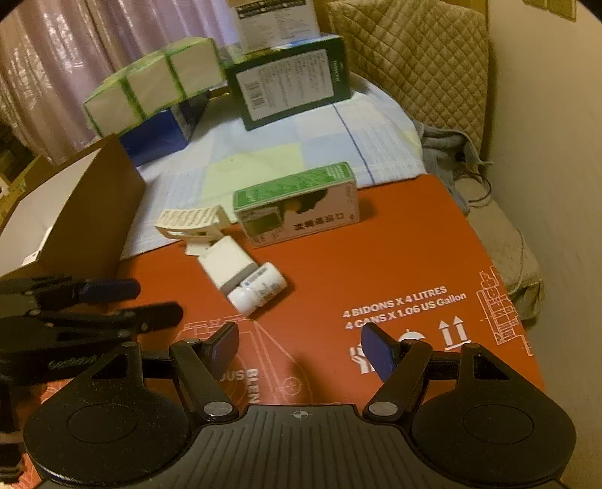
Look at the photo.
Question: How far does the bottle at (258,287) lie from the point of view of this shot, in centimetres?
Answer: Its depth is about 23 cm.

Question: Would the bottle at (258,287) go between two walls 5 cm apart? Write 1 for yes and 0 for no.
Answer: 1

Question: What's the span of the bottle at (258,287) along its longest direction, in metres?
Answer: Maybe 0.05 m.

